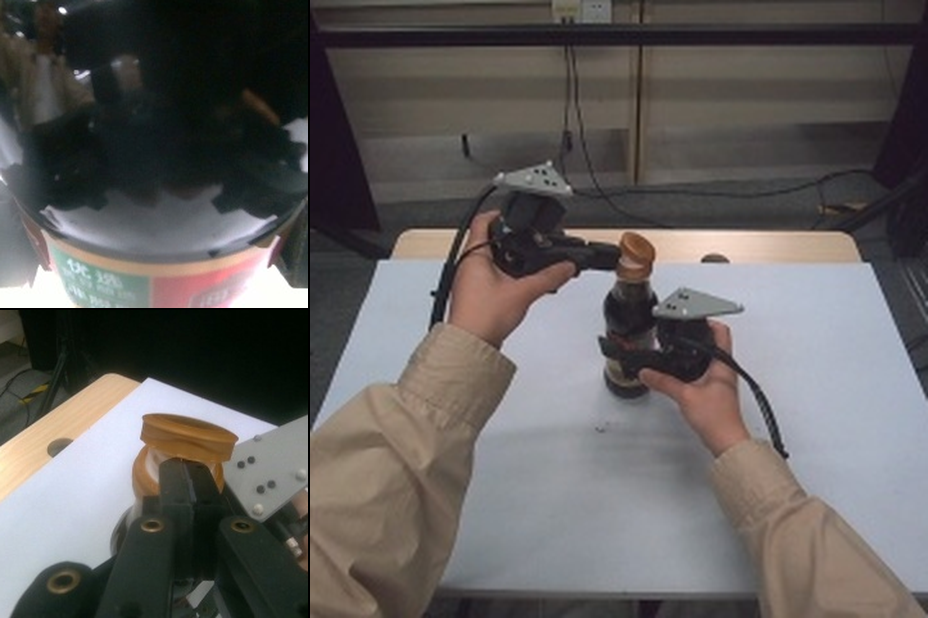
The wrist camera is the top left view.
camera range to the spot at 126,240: 5.6 cm
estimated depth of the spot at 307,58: 4.0 cm
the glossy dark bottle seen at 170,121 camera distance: 4.1 cm
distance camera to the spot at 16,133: 4.5 cm
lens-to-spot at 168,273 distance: 6.2 cm
